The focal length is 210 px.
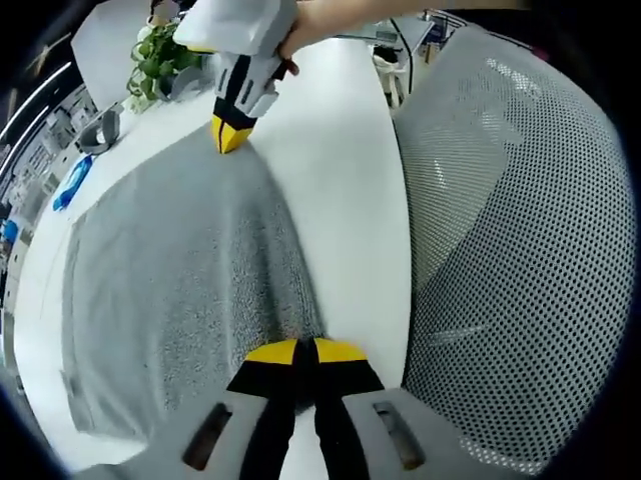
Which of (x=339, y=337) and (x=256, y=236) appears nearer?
(x=339, y=337)

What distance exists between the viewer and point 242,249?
0.478 ft

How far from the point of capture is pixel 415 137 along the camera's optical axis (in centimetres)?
21.2

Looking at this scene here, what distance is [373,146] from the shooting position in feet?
0.70

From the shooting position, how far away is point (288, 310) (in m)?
0.12

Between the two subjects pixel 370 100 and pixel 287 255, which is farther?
pixel 370 100

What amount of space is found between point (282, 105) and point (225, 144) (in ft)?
0.48

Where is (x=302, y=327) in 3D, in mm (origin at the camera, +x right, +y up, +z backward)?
(-6, -50, -119)

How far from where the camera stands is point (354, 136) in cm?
22.6

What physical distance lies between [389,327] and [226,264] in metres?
0.12

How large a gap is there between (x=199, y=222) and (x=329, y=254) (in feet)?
0.36

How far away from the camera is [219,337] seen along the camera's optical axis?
0.379ft

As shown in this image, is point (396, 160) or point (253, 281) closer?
point (253, 281)

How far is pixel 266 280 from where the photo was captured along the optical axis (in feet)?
0.44

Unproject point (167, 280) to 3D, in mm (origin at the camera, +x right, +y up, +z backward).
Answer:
(-113, -29, -135)

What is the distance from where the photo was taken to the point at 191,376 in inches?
3.96

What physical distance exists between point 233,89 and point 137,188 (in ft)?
0.57

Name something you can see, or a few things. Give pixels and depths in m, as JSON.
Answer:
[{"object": "grey towel", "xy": [170, 270], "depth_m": 0.139}, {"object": "table", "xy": [331, 180], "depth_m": 0.188}]
